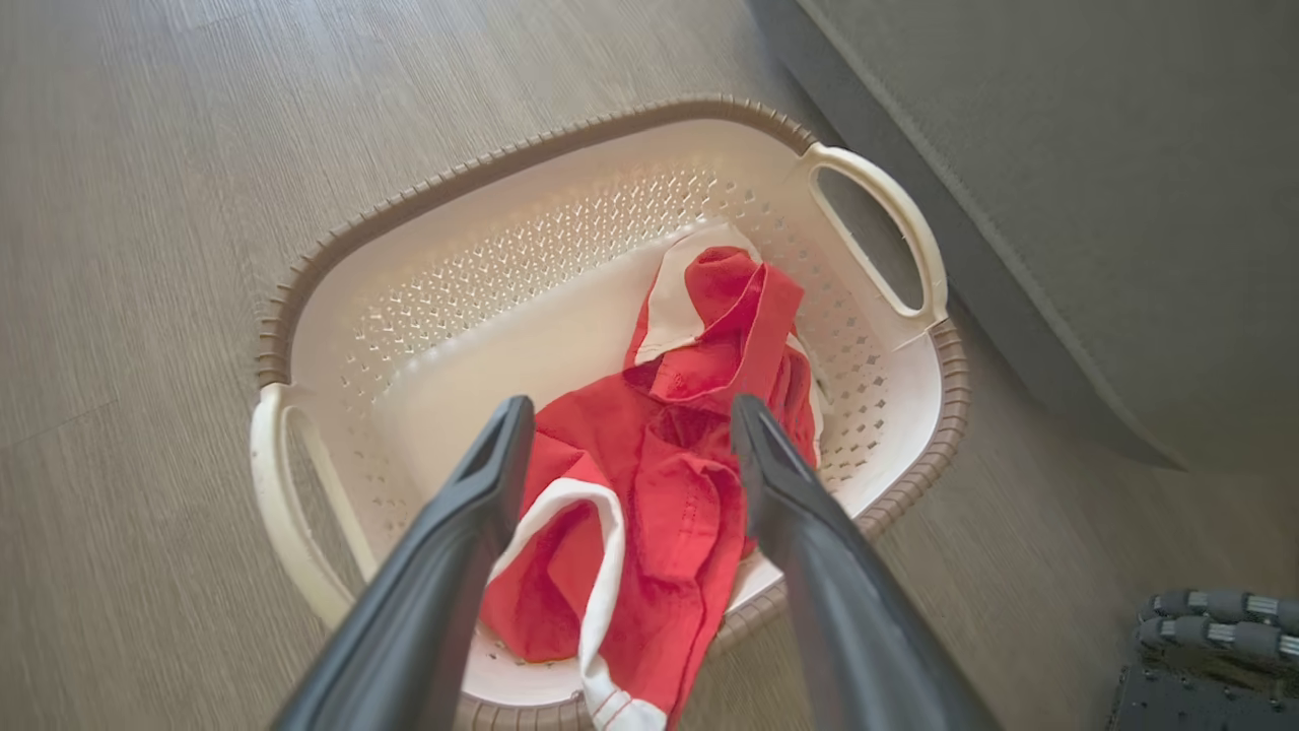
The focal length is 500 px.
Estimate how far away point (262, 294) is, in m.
0.361
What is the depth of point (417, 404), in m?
0.290
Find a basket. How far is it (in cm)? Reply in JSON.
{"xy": [521, 221], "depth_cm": 27.8}
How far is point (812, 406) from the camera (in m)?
0.314
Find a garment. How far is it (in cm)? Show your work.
Location: (670, 544)
Endpoints: (557, 658), (770, 266)
Apparent size = sqrt((770 - 557)**2 + (658 - 266)**2) = 446 px
Real size ~ 21.1 cm
Depth = focal length * real size / apparent size = 500 * 21.1 / 446 = 23.7 cm
